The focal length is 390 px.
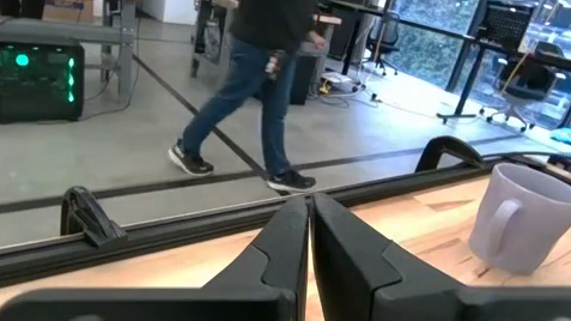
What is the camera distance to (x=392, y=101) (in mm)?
3937

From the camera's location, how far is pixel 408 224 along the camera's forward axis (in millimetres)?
506

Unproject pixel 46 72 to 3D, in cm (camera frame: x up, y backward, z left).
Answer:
(49.6, -210.3, 135.4)

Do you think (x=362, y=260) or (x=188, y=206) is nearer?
(x=362, y=260)

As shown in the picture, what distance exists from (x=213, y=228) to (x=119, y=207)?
4.770 feet

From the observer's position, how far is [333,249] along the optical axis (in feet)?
0.264

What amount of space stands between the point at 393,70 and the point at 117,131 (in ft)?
11.186

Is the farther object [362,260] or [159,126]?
[159,126]

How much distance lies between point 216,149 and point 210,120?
437 millimetres

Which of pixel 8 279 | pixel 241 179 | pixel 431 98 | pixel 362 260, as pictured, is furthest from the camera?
pixel 431 98

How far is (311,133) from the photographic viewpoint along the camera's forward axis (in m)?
2.757

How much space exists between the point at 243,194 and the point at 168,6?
12.238 ft

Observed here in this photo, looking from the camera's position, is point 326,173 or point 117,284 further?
point 326,173

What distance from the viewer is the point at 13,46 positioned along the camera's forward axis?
77.19 inches

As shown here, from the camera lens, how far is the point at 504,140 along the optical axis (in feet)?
11.238

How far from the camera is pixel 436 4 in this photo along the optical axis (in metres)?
4.273

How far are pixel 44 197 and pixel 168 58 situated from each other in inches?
98.33

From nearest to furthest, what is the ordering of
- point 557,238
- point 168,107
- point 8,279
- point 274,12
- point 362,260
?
point 362,260, point 8,279, point 557,238, point 274,12, point 168,107

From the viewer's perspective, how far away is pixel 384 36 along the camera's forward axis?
158.53 inches

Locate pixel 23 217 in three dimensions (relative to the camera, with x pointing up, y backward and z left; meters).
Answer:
(-0.230, -1.524, 1.061)

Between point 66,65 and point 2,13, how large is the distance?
1.499ft

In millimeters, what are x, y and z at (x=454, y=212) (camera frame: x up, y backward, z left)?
(-73, -558, -237)

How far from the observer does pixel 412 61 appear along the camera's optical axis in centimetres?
451.0
